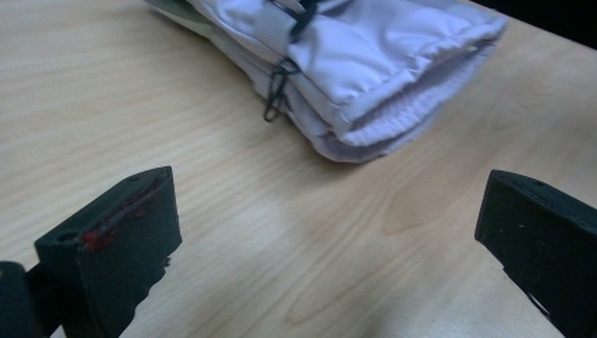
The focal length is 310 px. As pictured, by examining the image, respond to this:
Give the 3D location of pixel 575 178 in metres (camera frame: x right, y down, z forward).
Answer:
(0.166, 0.005, 0.182)

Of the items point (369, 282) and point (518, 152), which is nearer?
point (369, 282)

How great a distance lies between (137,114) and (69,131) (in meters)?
0.033

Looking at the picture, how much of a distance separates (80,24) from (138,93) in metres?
0.107

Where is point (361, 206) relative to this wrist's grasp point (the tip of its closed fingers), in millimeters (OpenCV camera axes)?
(21, 11, 36)

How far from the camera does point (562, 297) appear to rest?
0.215ft

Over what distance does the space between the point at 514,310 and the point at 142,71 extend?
24.1cm

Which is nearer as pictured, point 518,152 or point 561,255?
point 561,255

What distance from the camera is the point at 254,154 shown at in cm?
16.4

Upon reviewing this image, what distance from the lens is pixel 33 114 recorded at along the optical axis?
16.3 cm

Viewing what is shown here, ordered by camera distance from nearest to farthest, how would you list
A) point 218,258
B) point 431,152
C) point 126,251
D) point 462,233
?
point 126,251
point 218,258
point 462,233
point 431,152

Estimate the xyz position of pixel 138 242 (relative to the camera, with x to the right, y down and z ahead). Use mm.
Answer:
(-35, 16, 66)

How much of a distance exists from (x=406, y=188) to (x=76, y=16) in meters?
0.280

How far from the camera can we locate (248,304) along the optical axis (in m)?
0.112

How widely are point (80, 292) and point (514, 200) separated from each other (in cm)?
9.4

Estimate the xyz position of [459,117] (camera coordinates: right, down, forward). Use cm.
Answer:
(11.1, -3.6, 21.1)

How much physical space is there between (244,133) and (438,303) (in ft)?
0.412

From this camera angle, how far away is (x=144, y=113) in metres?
0.175

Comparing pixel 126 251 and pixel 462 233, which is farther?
pixel 462 233

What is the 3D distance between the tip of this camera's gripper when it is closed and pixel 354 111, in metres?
0.040

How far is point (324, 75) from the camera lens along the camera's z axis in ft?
0.457

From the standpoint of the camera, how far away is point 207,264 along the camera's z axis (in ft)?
0.395

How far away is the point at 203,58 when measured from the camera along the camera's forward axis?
222mm

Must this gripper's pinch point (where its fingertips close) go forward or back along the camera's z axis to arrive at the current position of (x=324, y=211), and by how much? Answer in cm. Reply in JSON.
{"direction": "forward", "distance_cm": 3.1}

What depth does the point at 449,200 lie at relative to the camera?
6.24 inches

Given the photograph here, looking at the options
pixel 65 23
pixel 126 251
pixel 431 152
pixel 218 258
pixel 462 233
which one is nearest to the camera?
pixel 126 251

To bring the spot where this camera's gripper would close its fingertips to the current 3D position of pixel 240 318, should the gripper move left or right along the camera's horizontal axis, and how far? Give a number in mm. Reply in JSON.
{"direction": "left", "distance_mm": 30}
